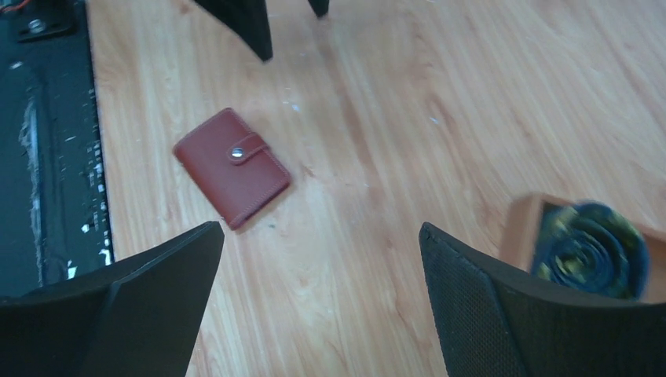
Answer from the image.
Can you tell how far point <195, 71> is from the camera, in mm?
The camera is 387 millimetres from point <195, 71>.
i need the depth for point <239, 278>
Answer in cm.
Looks like 32.0 centimetres.
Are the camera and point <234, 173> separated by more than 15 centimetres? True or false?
True.
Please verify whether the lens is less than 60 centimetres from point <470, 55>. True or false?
True.
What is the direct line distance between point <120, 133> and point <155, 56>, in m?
My estimate is 0.103 metres.
